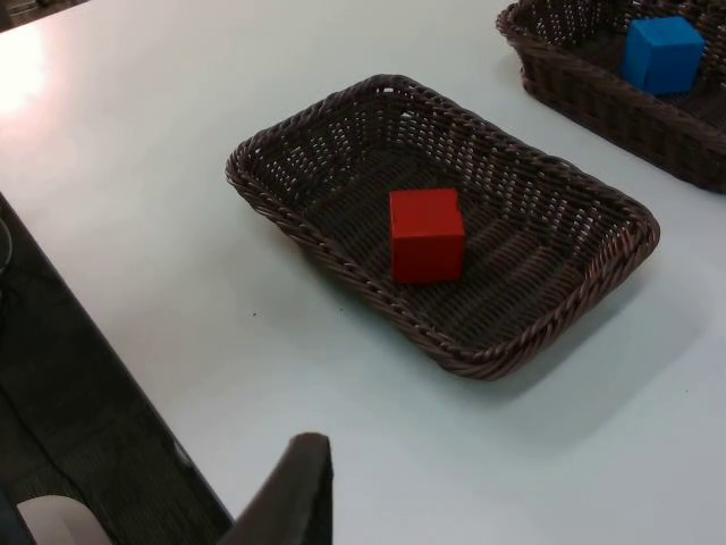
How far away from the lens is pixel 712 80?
66.4 cm

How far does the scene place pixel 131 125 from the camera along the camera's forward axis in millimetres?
687

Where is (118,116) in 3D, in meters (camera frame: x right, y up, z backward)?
(-0.244, 0.176, -0.699)

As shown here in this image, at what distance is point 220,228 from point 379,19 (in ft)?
1.228

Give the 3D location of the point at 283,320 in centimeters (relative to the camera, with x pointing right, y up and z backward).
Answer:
(-5.8, -2.1, -50.9)

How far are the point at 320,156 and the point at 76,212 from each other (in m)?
0.217

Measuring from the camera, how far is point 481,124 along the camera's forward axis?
0.556m

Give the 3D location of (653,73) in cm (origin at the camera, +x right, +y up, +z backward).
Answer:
(26.0, 19.5, -62.2)

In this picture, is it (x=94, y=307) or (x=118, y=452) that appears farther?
(x=118, y=452)

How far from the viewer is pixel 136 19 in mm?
835

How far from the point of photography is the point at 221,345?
0.496 m

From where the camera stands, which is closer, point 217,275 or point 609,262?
point 609,262

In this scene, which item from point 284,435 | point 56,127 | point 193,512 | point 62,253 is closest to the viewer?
point 284,435

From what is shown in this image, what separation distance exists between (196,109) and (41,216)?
19.0cm

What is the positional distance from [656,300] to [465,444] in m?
0.187

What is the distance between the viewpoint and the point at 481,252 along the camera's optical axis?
529mm

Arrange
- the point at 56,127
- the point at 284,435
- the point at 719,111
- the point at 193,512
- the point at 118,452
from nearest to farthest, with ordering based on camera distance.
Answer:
the point at 284,435 < the point at 719,111 < the point at 56,127 < the point at 193,512 < the point at 118,452

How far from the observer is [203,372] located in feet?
1.579

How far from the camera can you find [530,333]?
0.408 meters

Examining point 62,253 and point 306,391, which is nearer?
point 306,391

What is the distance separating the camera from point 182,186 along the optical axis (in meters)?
0.620

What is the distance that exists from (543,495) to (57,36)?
29.32 inches

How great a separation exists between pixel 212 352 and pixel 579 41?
497mm
